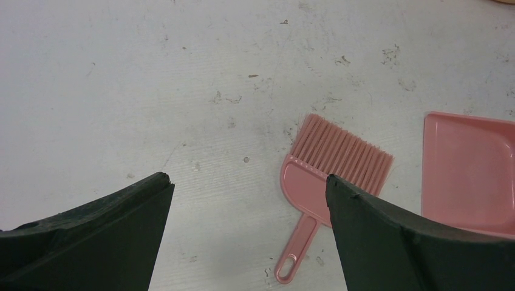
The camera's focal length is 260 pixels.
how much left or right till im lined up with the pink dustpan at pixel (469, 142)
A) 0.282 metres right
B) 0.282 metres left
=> A) 0.282 metres right
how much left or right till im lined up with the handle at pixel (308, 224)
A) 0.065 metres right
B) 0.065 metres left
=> A) 0.065 metres right
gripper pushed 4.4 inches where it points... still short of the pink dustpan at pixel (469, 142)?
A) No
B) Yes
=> B) Yes
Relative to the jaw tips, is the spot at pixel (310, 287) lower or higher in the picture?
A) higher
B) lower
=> B) lower
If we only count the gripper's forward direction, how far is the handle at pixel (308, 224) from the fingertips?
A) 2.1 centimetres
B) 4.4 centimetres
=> B) 4.4 centimetres
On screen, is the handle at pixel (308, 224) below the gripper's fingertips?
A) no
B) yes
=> B) yes
